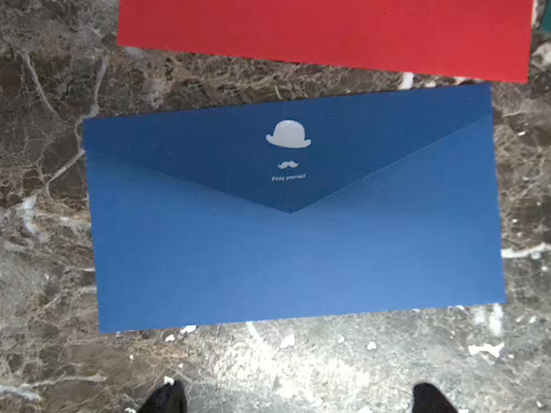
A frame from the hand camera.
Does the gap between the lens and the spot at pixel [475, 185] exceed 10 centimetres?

Yes

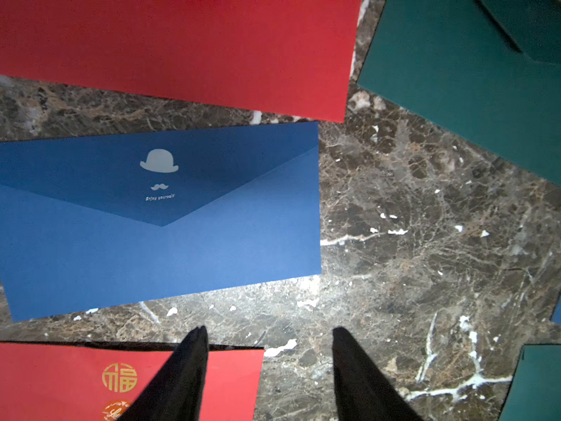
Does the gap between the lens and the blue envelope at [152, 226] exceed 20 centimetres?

No

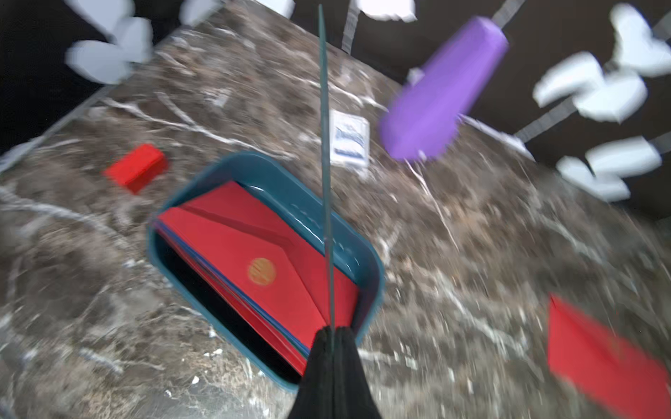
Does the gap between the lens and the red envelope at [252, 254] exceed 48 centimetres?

No

